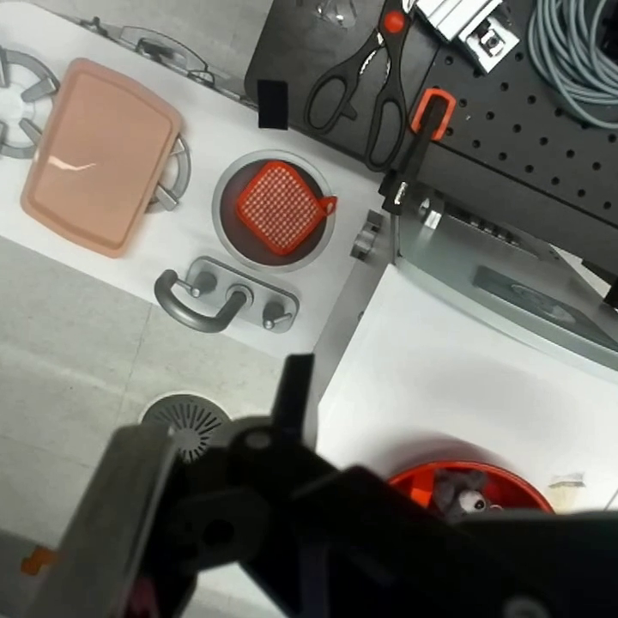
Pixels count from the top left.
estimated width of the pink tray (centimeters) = 15.8
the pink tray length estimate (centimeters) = 23.0
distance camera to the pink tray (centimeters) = 80.9
